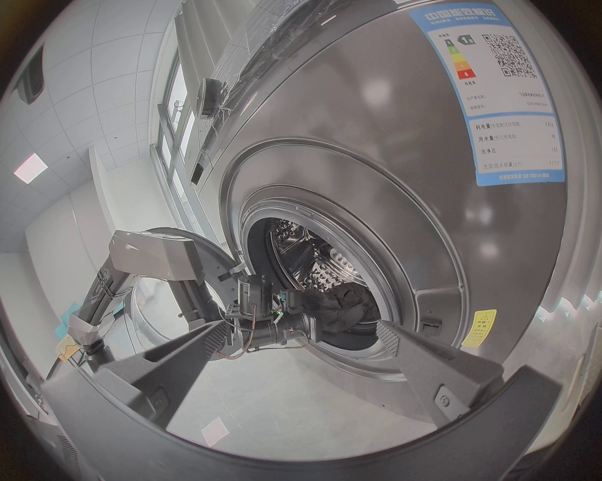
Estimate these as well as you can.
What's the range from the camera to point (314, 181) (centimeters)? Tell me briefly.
Its depth is about 14.2 cm.
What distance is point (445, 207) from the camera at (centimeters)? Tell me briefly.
It's 7.9 cm away.
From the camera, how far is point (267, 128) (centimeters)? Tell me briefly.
The depth is 13.5 cm.
